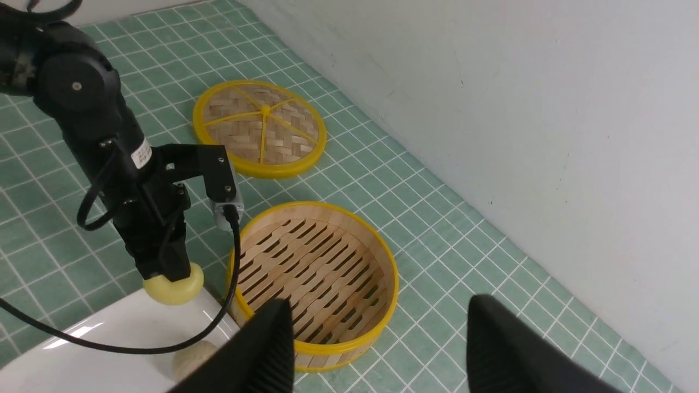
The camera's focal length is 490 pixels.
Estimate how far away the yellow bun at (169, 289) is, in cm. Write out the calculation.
Physical size ≈ 5.5 cm
Endpoints: (151, 297), (203, 277)
Size in the image = √((203 - 151)² + (297 - 277)²) = 56 px
Distance from the camera = focal length × physical size / size in the image = 490 × 5.5 / 56 = 48.1 cm
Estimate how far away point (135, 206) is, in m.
0.424
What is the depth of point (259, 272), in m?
0.657
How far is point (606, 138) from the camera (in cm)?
69.5
